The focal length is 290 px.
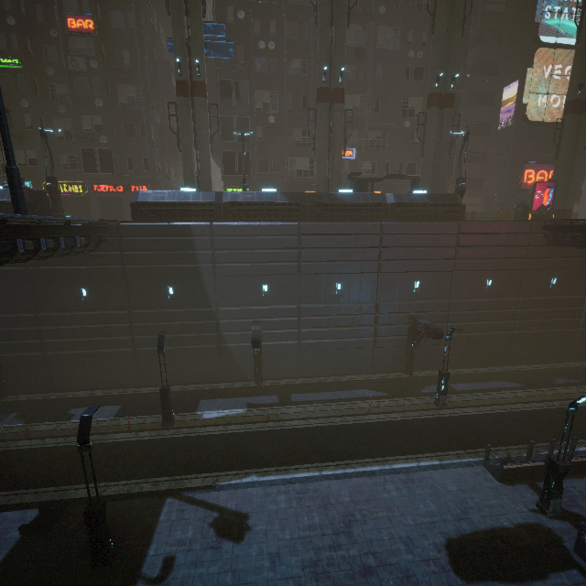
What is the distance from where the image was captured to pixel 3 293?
19.5m

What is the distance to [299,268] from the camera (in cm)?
2136

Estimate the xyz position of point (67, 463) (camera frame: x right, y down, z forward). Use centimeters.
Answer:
(-1141, 863, 1481)

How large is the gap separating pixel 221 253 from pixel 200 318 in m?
4.94

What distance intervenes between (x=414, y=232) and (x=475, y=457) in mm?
14446

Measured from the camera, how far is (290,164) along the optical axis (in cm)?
3023

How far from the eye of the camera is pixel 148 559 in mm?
10508

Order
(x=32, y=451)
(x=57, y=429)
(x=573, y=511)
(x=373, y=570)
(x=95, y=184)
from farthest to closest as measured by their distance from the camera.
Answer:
(x=95, y=184) → (x=57, y=429) → (x=32, y=451) → (x=573, y=511) → (x=373, y=570)

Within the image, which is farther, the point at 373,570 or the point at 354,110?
the point at 354,110

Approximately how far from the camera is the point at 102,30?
25.5m

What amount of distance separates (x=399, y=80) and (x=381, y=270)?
70.9ft

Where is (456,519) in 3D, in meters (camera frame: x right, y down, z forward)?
(6.65, 9.21, 11.91)

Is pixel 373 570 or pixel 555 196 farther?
pixel 555 196

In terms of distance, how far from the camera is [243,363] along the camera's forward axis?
22469 millimetres

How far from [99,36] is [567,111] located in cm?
4082

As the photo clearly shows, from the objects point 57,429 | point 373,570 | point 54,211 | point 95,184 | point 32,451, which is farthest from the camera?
point 95,184

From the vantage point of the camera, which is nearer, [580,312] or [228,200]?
[228,200]

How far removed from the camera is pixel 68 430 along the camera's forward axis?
17188 millimetres

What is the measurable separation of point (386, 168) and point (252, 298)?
70.1 feet

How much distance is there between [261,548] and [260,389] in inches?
432

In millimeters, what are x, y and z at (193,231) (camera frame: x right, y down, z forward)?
(-6712, -4176, 19797)

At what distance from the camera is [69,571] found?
10.1 metres

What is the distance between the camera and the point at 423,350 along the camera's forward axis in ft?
78.5
